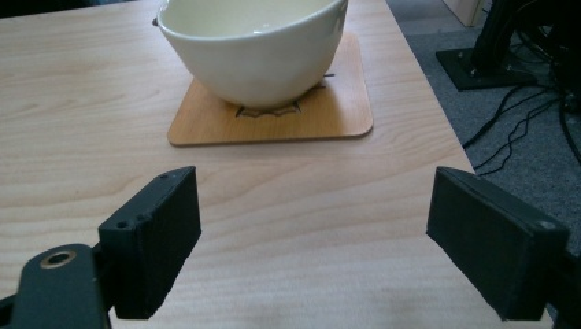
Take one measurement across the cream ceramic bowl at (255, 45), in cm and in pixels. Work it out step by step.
Physical span ≈ 9.3 cm
Edge pixels: (178, 54), (333, 54)
Span in pixels = 333 - 178 = 155 px
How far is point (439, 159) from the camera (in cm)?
16.7
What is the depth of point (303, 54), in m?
0.165
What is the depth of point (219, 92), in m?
0.194
